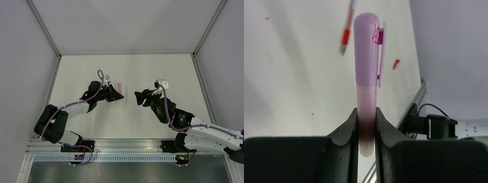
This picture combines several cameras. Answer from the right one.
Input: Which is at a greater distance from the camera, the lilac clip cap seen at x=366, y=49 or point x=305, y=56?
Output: point x=305, y=56
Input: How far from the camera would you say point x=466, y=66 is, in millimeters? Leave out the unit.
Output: 646
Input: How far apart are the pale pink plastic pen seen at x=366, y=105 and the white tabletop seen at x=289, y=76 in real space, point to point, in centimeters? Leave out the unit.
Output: 14.6
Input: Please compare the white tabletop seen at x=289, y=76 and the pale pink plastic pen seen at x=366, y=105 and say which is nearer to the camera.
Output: pale pink plastic pen
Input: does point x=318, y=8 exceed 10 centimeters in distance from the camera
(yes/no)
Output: Yes
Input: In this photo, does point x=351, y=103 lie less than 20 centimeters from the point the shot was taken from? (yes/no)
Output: No
